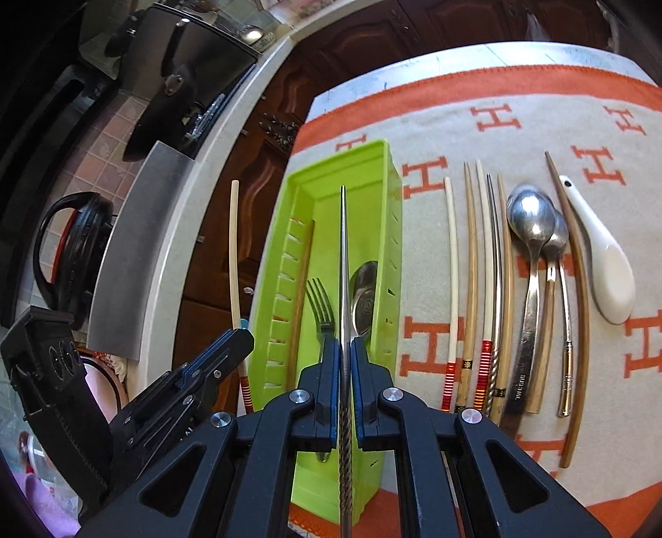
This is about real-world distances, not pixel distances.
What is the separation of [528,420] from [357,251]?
198 mm

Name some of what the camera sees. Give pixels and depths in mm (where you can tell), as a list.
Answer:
- fork [321, 306]: 234 mm
- long brown stick [577, 269]
- white ceramic spoon [608, 269]
- brown chopstick [302, 290]: 251 mm
- metal chopstick [344, 257]: 154 mm
- cream-and-orange cloth [517, 124]: 168 mm

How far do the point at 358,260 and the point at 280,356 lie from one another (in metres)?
0.11

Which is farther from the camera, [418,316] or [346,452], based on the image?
[418,316]

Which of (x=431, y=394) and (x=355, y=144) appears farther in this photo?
(x=355, y=144)

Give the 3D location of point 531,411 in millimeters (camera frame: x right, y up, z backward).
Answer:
(121, -82, -114)

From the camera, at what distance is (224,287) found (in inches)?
15.21

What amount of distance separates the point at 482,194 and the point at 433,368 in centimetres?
14.2

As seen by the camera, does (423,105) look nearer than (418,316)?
No

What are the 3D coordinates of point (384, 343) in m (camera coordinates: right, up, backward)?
(0.027, -0.038, -0.159)

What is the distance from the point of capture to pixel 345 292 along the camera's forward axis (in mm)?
143

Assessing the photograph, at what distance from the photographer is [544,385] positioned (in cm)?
11.5

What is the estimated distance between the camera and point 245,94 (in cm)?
38.9

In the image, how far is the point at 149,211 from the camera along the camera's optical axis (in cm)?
30.5

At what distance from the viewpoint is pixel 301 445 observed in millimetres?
68

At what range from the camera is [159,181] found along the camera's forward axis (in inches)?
12.41

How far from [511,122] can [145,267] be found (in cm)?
50.6

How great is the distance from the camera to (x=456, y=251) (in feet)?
0.58
